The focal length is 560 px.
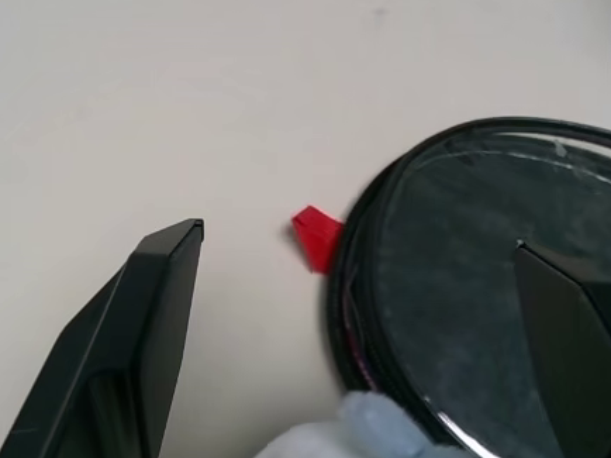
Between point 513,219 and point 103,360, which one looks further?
point 513,219

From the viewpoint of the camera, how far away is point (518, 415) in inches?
7.46

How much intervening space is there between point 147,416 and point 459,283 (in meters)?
0.151

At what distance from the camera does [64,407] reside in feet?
0.237

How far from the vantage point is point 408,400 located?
0.617ft

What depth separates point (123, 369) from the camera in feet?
0.257

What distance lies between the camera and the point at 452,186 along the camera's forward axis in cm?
23.2

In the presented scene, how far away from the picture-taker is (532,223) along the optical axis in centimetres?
22.8

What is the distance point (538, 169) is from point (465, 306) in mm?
76

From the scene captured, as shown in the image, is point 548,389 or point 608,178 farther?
point 608,178

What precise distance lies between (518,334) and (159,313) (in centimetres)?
15.4

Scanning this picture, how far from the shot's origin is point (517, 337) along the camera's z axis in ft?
0.668

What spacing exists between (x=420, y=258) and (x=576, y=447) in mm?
125

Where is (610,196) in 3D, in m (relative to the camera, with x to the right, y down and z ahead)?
(0.133, -0.014, 0.240)

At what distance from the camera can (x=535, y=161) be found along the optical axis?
9.54 inches

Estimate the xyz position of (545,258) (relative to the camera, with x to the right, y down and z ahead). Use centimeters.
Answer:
(4.9, 0.6, 11.2)

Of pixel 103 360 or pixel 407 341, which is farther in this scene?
pixel 407 341

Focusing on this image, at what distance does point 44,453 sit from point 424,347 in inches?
5.98

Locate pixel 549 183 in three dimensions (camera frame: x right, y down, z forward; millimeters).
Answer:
(105, -19, 238)

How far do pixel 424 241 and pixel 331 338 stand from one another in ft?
0.176

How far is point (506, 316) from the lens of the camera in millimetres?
207
